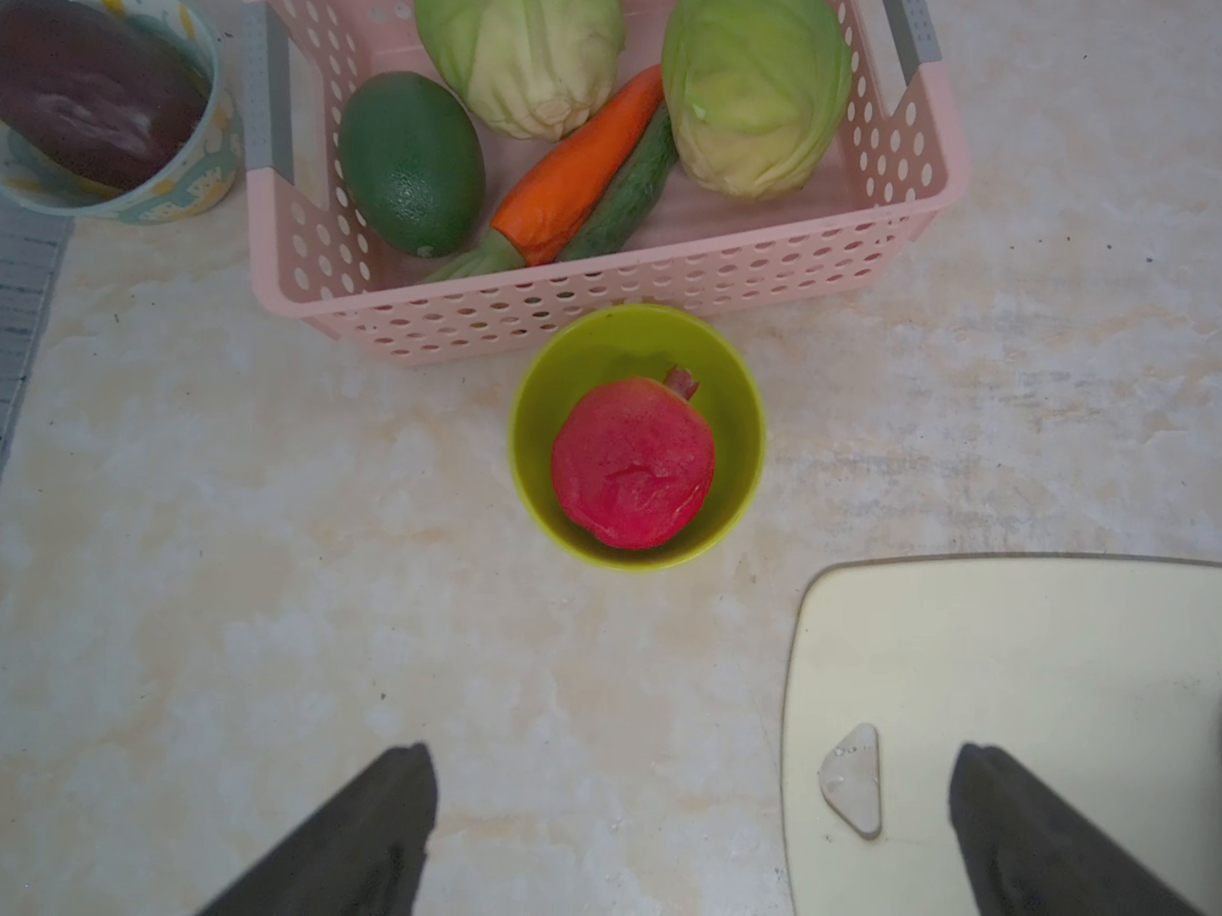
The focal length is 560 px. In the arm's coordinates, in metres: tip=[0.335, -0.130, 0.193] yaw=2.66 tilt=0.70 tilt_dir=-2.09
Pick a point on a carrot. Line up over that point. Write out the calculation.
Carrot: pixel (585, 163)
Going straight down, the gripper lands at: (661, 641)
Offset right in the image ≈ -0.039 m
Offset up in the image ≈ 0.221 m
Image right, in the arm's axes = (cos(yaw), sin(yaw)) = (cos(2.66), sin(2.66)) = (-0.886, 0.463)
Image up, in the arm's axes = (-sin(yaw), cos(yaw)) = (-0.463, -0.886)
Move = offset right × image right + offset up × image up = -0.039 × (-0.886, 0.463) + 0.221 × (-0.463, -0.886) = (-0.068, -0.214) m
New position = tip + move = (0.335, -0.130) + (-0.068, -0.214) = (0.267, -0.344) m
Length of the move = √((-0.068)² + (-0.214)²) = 0.225 m
Lined up already (within 0.02 m)? 0.225 ≥ 0.02, so no
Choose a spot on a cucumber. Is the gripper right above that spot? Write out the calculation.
Cucumber: pixel (629, 192)
Going straight down, the gripper lands at: (661, 641)
Offset right in the image ≈ -0.017 m
Offset up in the image ≈ 0.209 m
Image right, in the arm's axes = (cos(yaw), sin(yaw)) = (cos(2.66), sin(2.66)) = (-0.886, 0.463)
Image up, in the arm's axes = (-sin(yaw), cos(yaw)) = (-0.463, -0.886)
Move = offset right × image right + offset up × image up = -0.017 × (-0.886, 0.463) + 0.209 × (-0.463, -0.886) = (-0.082, -0.193) m
New position = tip + move = (0.335, -0.130) + (-0.082, -0.193) = (0.253, -0.323) m
Length of the move = √((-0.082)² + (-0.193)²) = 0.210 m
Lined up (within 0.02 m)? 0.210 ≥ 0.02, so no
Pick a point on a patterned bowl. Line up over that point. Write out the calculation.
Patterned bowl: pixel (187, 192)
Going straight down, the gripper lands at: (661, 641)
Offset right in the image ≈ -0.236 m
Offset up in the image ≈ 0.203 m
Image right, in the arm's axes = (cos(yaw), sin(yaw)) = (cos(2.66), sin(2.66)) = (-0.886, 0.463)
Image up, in the arm's axes = (-sin(yaw), cos(yaw)) = (-0.463, -0.886)
Move = offset right × image right + offset up × image up = -0.236 × (-0.886, 0.463) + 0.203 × (-0.463, -0.886) = (0.115, -0.289) m
New position = tip + move = (0.335, -0.130) + (0.115, -0.289) = (0.450, -0.419) m
Length of the move = √(0.115² + (-0.289)²) = 0.311 m
Lined up already (within 0.02 m)? 0.311 ≥ 0.02, so no
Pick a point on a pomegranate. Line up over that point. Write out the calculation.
Pomegranate: pixel (631, 463)
Going straight down, the gripper lands at: (661, 641)
Offset right in the image ≈ -0.011 m
Offset up in the image ≈ 0.067 m
Image right, in the arm's axes = (cos(yaw), sin(yaw)) = (cos(2.66), sin(2.66)) = (-0.886, 0.463)
Image up, in the arm's axes = (-sin(yaw), cos(yaw)) = (-0.463, -0.886)
Move = offset right × image right + offset up × image up = -0.011 × (-0.886, 0.463) + 0.067 × (-0.463, -0.886) = (-0.021, -0.064) m
New position = tip + move = (0.335, -0.130) + (-0.021, -0.064) = (0.314, -0.194) m
Length of the move = √((-0.021)² + (-0.064)²) = 0.067 m
Lined up already (within 0.02 m)? 0.067 ≥ 0.02, so no
